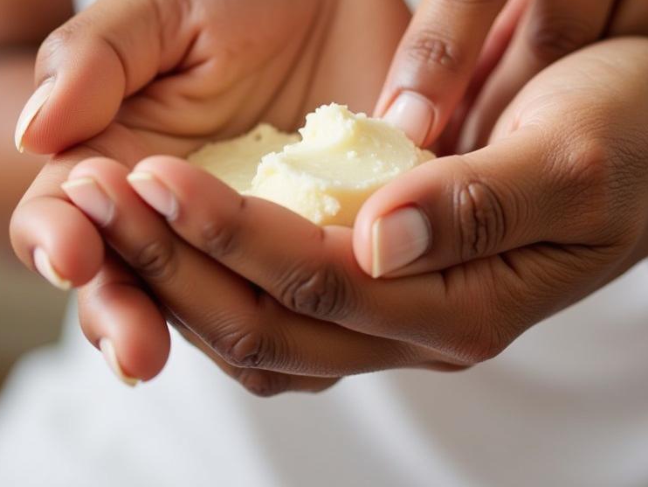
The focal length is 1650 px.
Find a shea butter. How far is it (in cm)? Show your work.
Location: (315, 162)
Opposite edges: (191, 162), (431, 156)
Apparent span = sqrt((431 - 191)^2 + (162 - 156)^2) = 240 px
Physical span: about 6.0 cm
Depth = focal length * physical span / apparent span = 1650 * 6.0 / 240 = 41.2 cm
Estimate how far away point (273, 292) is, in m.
0.36
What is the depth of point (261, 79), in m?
0.47
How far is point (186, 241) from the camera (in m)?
0.35
